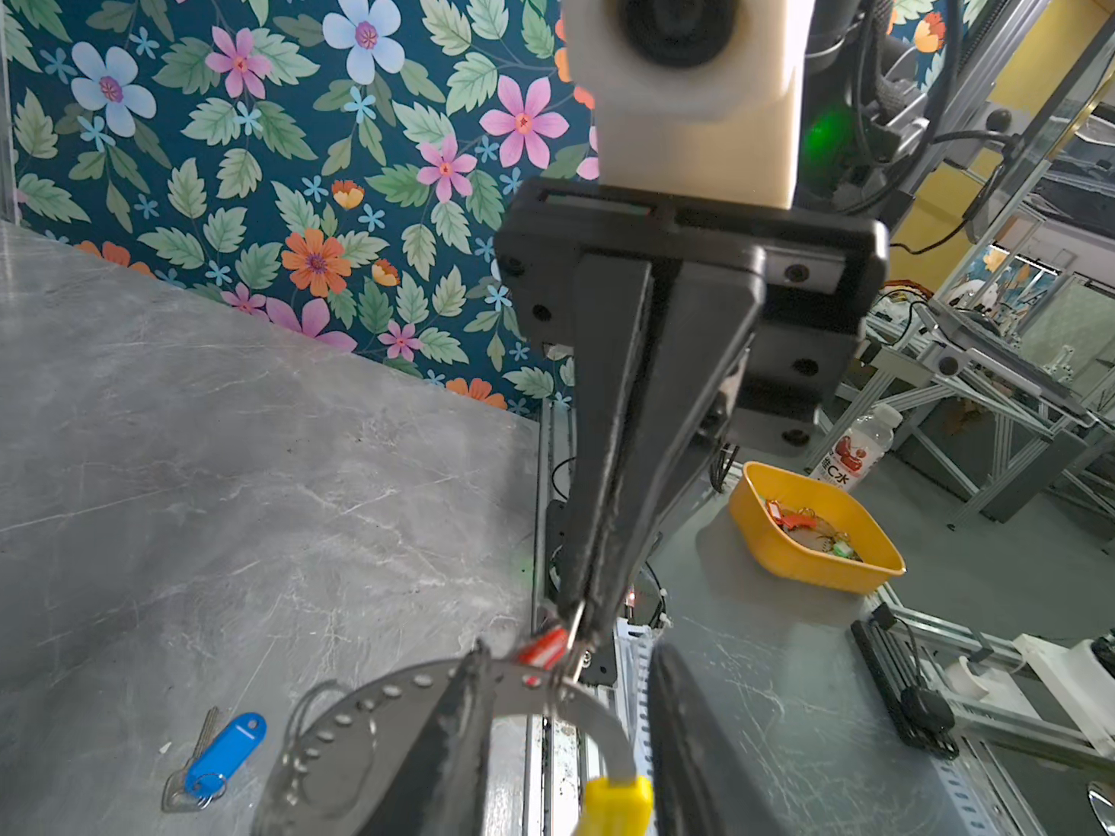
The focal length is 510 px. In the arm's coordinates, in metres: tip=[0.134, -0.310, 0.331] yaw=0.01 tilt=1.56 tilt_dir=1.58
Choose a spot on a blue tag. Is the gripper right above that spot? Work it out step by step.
Blue tag: at (241, 735)
Going straight down, the gripper lands at: (547, 719)
Error right in the image ~ -0.102 m
Error up in the image ~ 0.134 m (as if seen from straight overhead; perspective puts the point's pixel below the landing spot)
Image right, in the arm's axes = (cos(yaw), sin(yaw)) = (cos(0.01), sin(0.01)) = (1.000, 0.010)
Image up, in the arm's axes = (-sin(yaw), cos(yaw)) = (-0.010, 1.000)
Move = error right * image right + error up * image up = -0.102 * (1.000, 0.010) + 0.134 * (-0.010, 1.000) = (-0.103, 0.133) m
New position = tip + move = (0.134, -0.310) + (-0.103, 0.133) = (0.031, -0.177) m
Distance to move = sqrt((-0.103)**2 + 0.133**2) = 0.168 m
Lined up (within 0.02 m)? 0.168 >= 0.02, so no
